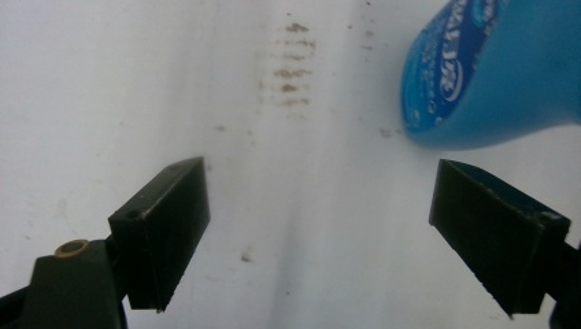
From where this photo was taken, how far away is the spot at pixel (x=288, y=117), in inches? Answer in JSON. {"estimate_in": 8.9}
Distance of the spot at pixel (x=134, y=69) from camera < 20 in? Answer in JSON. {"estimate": true}
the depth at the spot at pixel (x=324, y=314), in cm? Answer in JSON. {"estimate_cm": 23.2}
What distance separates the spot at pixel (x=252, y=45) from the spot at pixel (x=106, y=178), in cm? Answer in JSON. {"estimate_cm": 15.6}
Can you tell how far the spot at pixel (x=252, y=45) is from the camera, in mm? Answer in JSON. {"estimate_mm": 225}
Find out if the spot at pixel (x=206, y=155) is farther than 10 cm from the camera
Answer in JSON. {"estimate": true}
